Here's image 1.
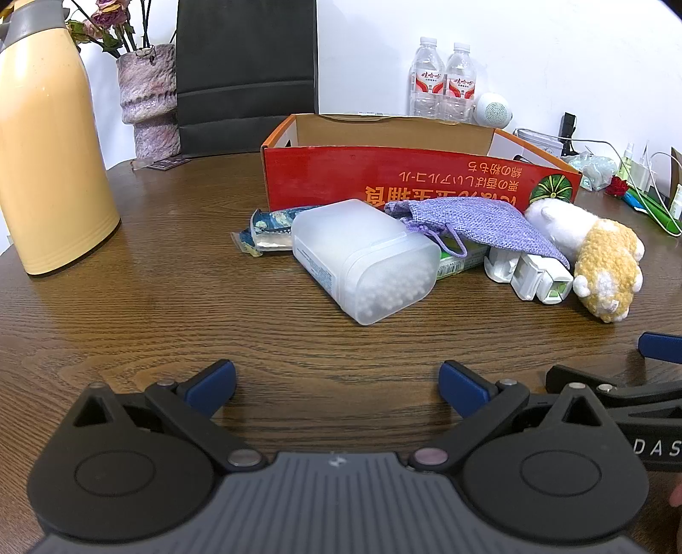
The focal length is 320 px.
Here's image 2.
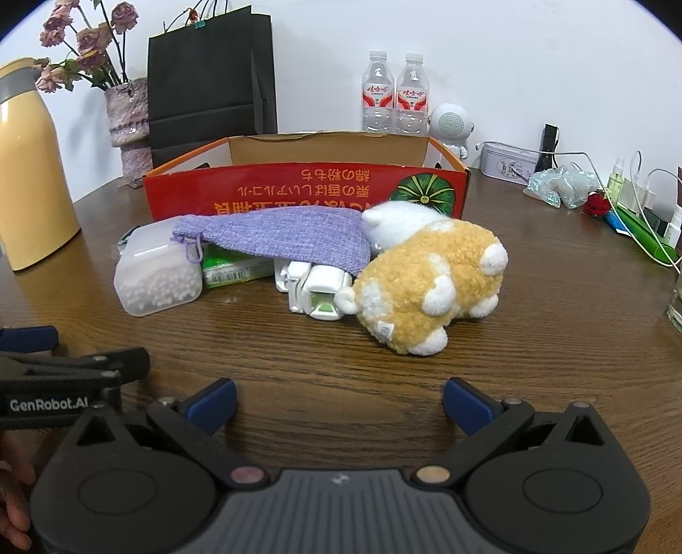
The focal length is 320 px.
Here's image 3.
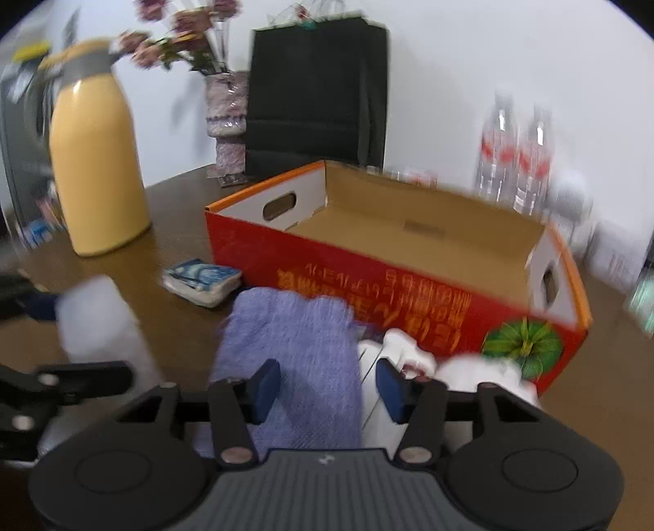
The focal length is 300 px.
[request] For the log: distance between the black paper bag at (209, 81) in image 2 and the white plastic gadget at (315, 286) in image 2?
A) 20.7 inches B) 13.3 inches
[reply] A)
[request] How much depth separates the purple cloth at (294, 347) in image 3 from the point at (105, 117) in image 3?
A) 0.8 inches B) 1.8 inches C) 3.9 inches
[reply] C)
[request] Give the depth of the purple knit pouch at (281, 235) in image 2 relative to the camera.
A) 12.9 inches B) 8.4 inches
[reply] B)
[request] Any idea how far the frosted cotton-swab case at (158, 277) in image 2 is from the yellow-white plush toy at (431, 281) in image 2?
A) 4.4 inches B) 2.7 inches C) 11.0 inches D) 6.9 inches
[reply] D)
